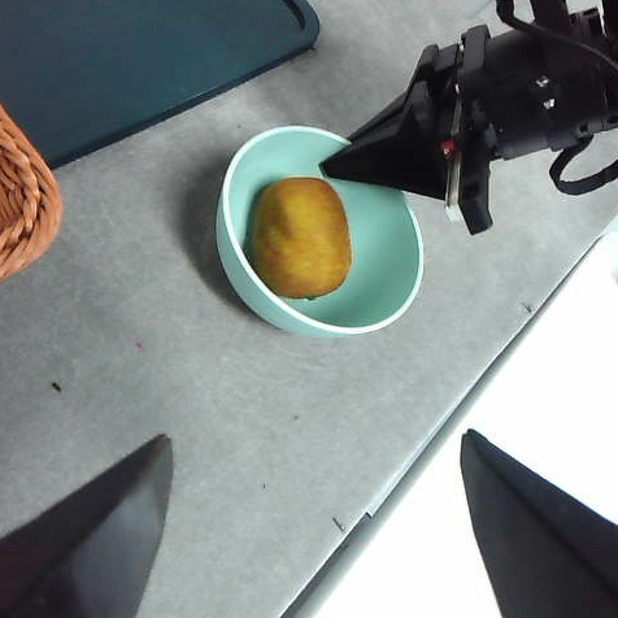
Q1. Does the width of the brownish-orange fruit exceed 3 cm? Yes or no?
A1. yes

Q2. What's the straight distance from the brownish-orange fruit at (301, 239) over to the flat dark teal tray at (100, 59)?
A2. 16.6 cm

